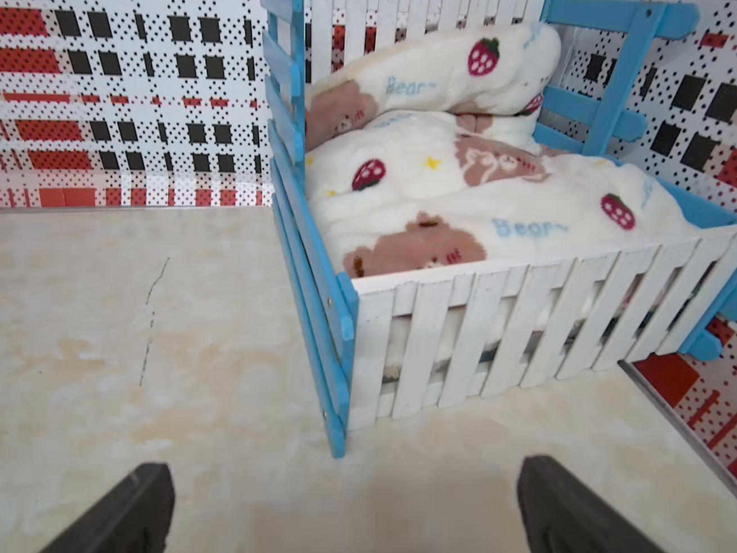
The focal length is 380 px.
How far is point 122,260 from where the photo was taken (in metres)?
0.347

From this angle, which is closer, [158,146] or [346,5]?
[346,5]

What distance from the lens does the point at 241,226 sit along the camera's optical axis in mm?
417

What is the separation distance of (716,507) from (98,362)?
0.389 m

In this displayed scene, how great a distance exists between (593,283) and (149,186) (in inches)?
19.20

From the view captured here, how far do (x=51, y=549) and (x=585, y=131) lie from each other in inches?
18.58

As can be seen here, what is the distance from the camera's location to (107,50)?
1.268 feet

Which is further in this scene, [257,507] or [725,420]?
[725,420]

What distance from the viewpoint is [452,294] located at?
19.5cm

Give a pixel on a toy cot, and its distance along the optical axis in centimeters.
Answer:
(528, 321), 22.9 centimeters

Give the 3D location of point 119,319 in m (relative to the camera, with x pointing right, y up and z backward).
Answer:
(-0.199, -0.032, -0.287)

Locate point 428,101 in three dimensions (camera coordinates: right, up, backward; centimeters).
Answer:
(5.6, 15.6, -36.7)

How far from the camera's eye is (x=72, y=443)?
0.208 m

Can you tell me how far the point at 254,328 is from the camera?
0.963 ft

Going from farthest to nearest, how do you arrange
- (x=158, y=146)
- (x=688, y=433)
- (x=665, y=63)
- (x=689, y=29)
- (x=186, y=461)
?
(x=158, y=146) → (x=665, y=63) → (x=689, y=29) → (x=688, y=433) → (x=186, y=461)

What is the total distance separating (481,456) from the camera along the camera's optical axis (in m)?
0.229

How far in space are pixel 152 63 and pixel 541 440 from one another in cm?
49.6

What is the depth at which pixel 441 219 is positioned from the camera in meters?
0.255
